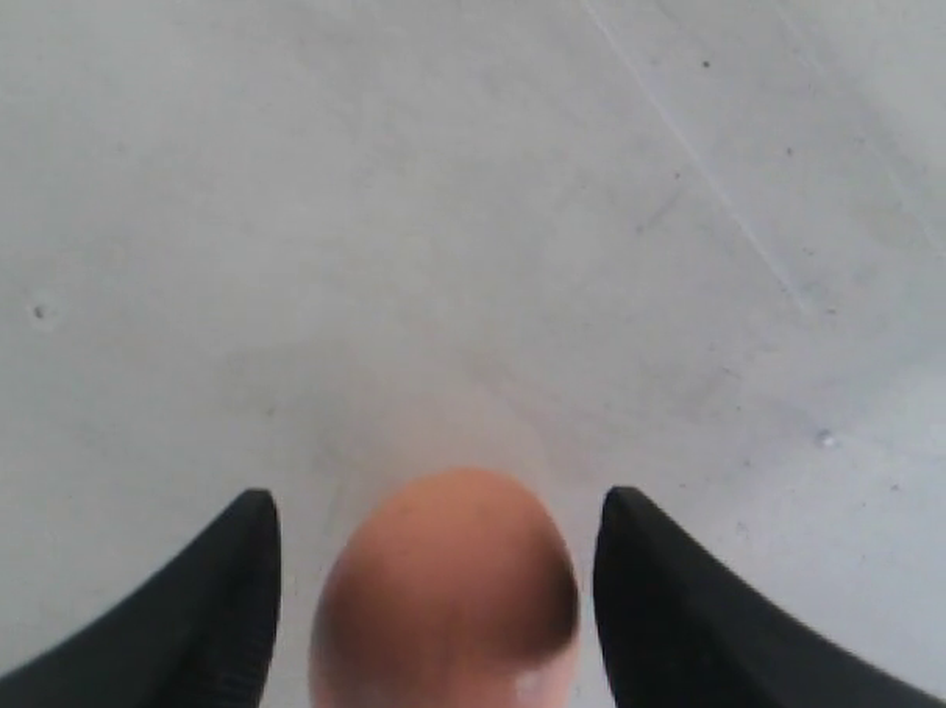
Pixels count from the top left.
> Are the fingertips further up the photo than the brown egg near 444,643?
Yes.
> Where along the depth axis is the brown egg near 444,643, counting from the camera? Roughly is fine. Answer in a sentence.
The distance between the camera and the brown egg near 444,643 comes out to 0.11 m.
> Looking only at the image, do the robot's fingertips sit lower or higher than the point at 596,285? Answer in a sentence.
In the image, the robot's fingertips appear lower than the point at 596,285.
